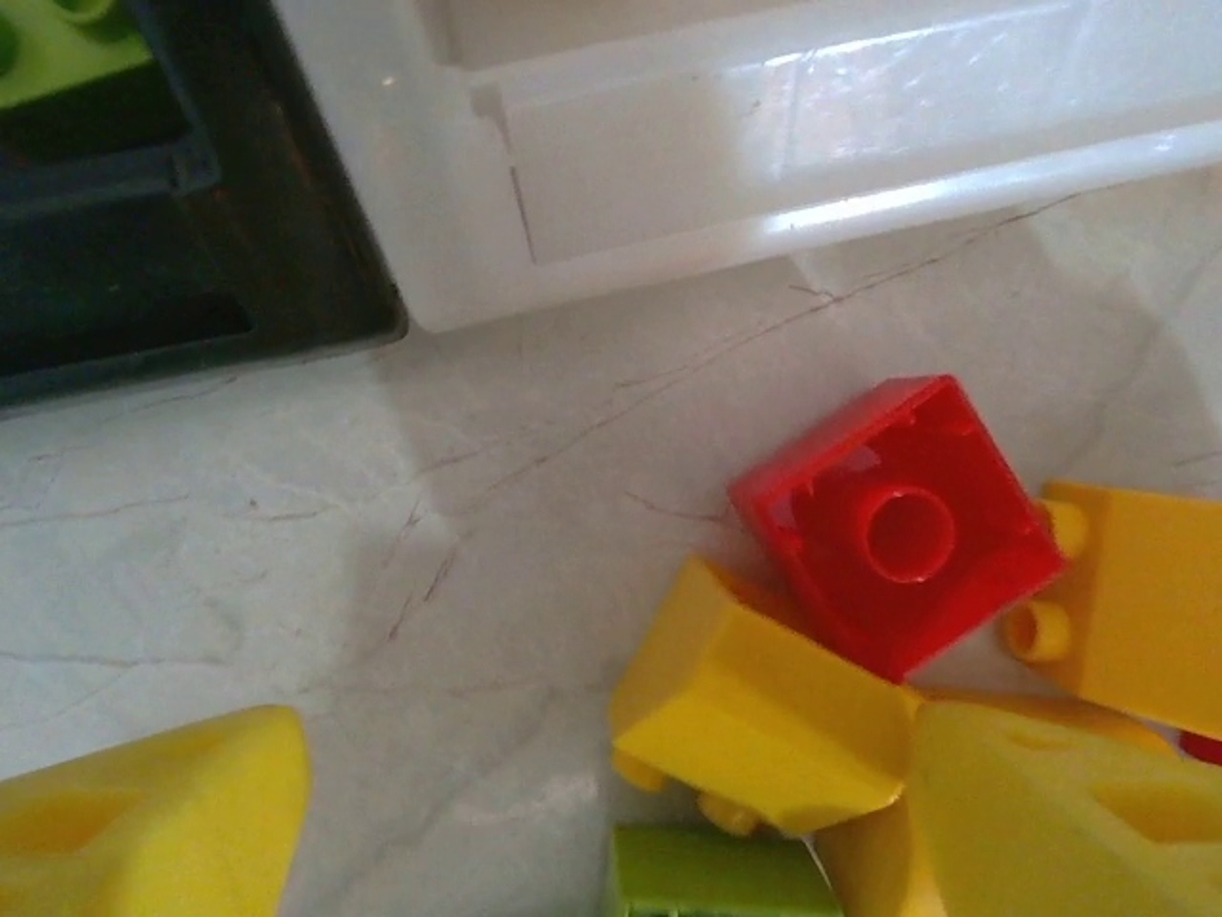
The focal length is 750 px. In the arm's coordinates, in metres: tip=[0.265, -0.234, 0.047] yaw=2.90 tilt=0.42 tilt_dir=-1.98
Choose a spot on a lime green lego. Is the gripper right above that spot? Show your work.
Lime green lego: at (669, 870)
Spot straight below the gripper: (591, 669)
Gap right in the picture ~ 0.011 m
Gap up in the picture ~ -0.026 m
Picture right, in the arm's axes = (cos(yaw), sin(yaw)) = (cos(2.90), sin(2.90)) = (-0.971, 0.239)
Picture up, in the arm's axes = (-sin(yaw), cos(yaw)) = (-0.239, -0.971)
Move = gap right * picture right + gap up * picture up = 0.011 * (-0.971, 0.239) + (-0.026) * (-0.239, -0.971) = (-0.004, 0.028) m
New position = tip + move = (0.265, -0.234) + (-0.004, 0.028) = (0.261, -0.206) m
Length of the move = sqrt((-0.004)**2 + 0.028**2) = 0.028 m
Lined up (within 0.02 m)? 0.028 >= 0.02, so no
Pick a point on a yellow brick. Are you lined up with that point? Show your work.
Yellow brick: at (736, 707)
Spot straight below the gripper: (591, 669)
Gap right in the picture ~ 0.016 m
Gap up in the picture ~ 0.005 m, after correcting for the viewing angle (in raw pixels, the point is below the landing spot)
Picture right, in the arm's axes = (cos(yaw), sin(yaw)) = (cos(2.90), sin(2.90)) = (-0.971, 0.239)
Picture up, in the arm's axes = (-sin(yaw), cos(yaw)) = (-0.239, -0.971)
Move = gap right * picture right + gap up * picture up = 0.016 * (-0.971, 0.239) + 0.005 * (-0.239, -0.971) = (-0.017, -0.001) m
New position = tip + move = (0.265, -0.234) + (-0.017, -0.001) = (0.248, -0.235) m
Length of the move = sqrt((-0.017)**2 + (-0.001)**2) = 0.017 m
Lined up (within 0.02 m)? 0.017 < 0.02, so yes
